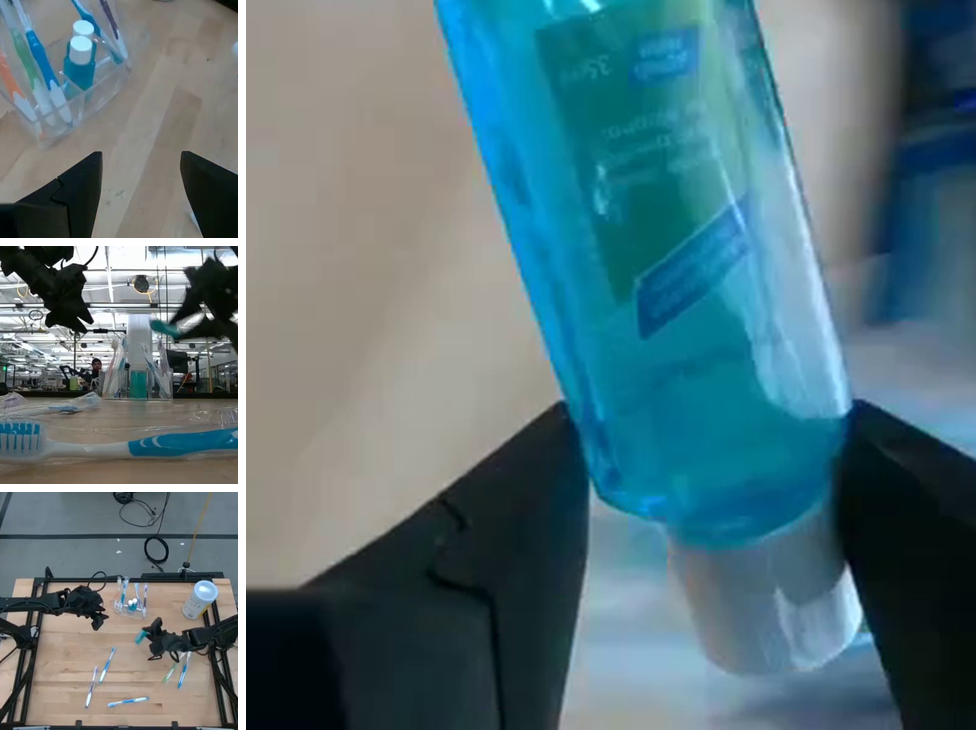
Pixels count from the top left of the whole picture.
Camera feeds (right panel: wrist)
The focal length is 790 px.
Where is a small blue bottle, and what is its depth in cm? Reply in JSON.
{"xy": [648, 220], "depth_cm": 8.3}
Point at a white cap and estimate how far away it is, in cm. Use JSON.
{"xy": [770, 594], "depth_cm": 9.4}
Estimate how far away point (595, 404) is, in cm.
8.8
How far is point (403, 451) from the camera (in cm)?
21.6
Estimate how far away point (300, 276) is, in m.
0.192
